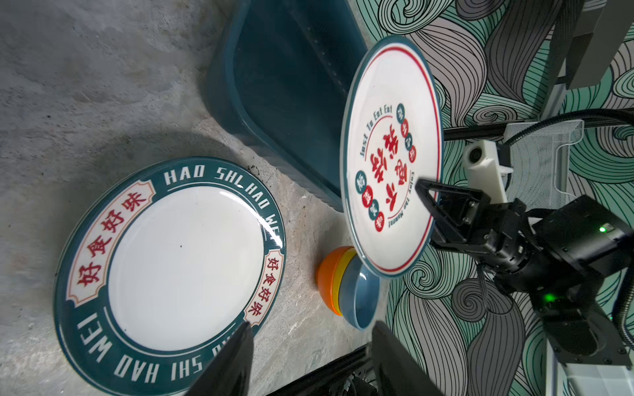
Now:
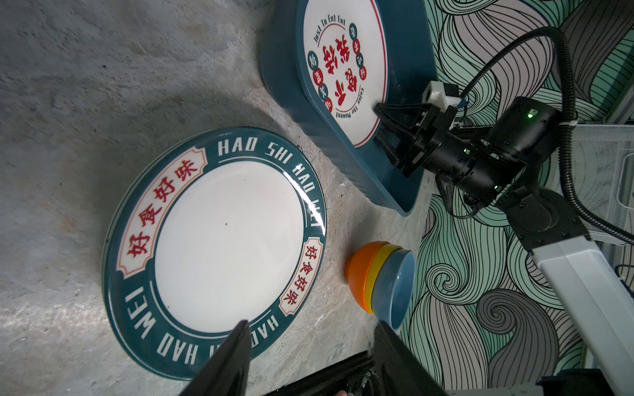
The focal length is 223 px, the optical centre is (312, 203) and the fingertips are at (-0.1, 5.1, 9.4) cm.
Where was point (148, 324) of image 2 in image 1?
[104, 348]
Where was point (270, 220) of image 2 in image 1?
[227, 238]
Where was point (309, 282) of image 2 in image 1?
[273, 293]
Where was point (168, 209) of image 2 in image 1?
[119, 238]
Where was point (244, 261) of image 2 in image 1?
[204, 279]
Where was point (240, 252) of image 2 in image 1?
[198, 271]
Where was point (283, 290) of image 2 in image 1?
[247, 302]
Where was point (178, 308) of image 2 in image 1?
[135, 330]
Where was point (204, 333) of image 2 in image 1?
[165, 352]
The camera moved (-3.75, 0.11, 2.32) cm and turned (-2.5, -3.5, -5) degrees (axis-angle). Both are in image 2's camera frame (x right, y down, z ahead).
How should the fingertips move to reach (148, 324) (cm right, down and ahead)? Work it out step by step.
Same point in image 1: (104, 348)
Lens distortion: small
Without the rotation = (104, 348) rotated by (2.5, 3.5, 5) degrees = (122, 311)
Shift in x = 122 − 148 = -26 px
Pixels from centre = 122 − 312 = -190 px
Depth = (focal length × move right − pixels from centre × move ahead) ÷ shift = (223 × (-3.75) − (-190) × 2.32) ÷ (-26) = (-836.25 − (-440.8)) ÷ (-26) = -395.45 ÷ (-26) = 15.2 cm
Right of the camera ≈ -11.2 cm
Down from the camera ≈ 7.7 cm
Offset = (right, down, depth) − fingertips = (-11.2, 7.7, 15.2) − (-0.1, 5.1, 9.4) = (-11.1, 2.6, 5.8) cm
If I closed now, would that point be between the fingertips? no
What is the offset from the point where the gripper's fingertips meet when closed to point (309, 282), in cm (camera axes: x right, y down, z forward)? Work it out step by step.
Same point in image 1: (273, 293)
Lens distortion: small
Without the rotation = (273, 293) rotated by (2.5, 3.5, 5) degrees = (280, 278)
Shift in x = 280 − 309 = -29 px
Pixels from centre = 280 − 312 = -32 px
Depth = (focal length × move right − pixels from centre × move ahead) ÷ shift = (223 × (-3.75) − (-32) × 2.32) ÷ (-29) = (-836.25 − (-74.24)) ÷ (-29) = -762.01 ÷ (-29) = 26.3 cm
Right of the camera ≈ -0.3 cm
Down from the camera ≈ 8.8 cm
Offset = (right, down, depth) − fingertips = (-0.3, 8.8, 26.3) − (-0.1, 5.1, 9.4) = (-0.2, 3.7, 16.9) cm
If I closed now, would that point be between the fingertips? no
